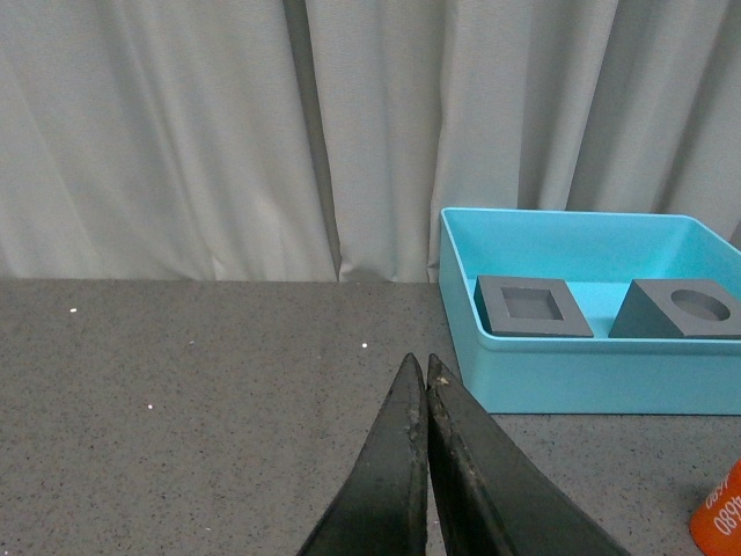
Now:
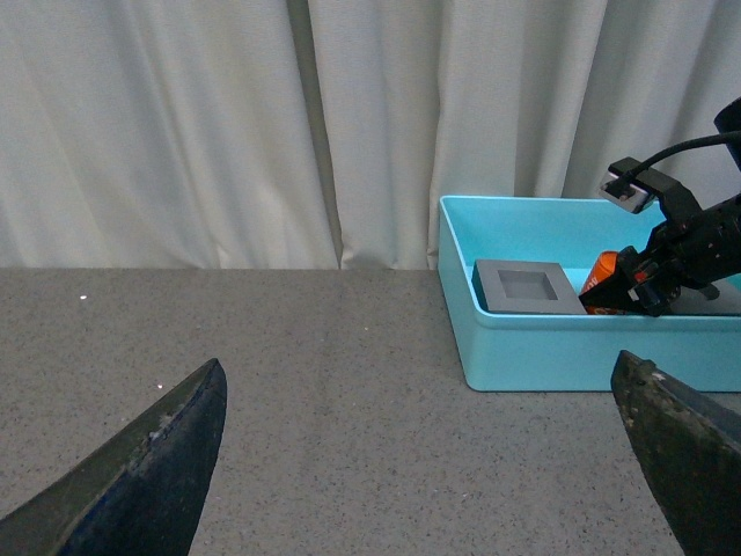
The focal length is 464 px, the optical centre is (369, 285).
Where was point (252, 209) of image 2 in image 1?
[248, 219]
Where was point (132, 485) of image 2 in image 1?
on the gripper
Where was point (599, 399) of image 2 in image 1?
[605, 422]
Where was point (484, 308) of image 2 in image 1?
[487, 329]
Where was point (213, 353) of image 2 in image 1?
[206, 371]
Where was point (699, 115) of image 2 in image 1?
[708, 126]
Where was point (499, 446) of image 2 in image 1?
hidden
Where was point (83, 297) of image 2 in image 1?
[73, 310]
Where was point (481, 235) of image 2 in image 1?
[483, 248]
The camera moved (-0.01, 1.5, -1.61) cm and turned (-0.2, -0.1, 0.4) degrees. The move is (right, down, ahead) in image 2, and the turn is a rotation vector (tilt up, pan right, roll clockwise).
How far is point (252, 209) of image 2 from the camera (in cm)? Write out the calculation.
Match in image 1: (248, 219)
Lens distortion: small
With the camera's turn undone = (248, 219) rotated by (0.2, 0.1, -0.4) degrees = (248, 218)
Parallax in y = 218 - 209 = 9 px, too small to triangulate
Depth ≈ 58.8 cm
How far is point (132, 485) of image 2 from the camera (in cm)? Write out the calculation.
Match in image 1: it moves with the camera, so can't triangulate
Depth ≈ 6.6 cm
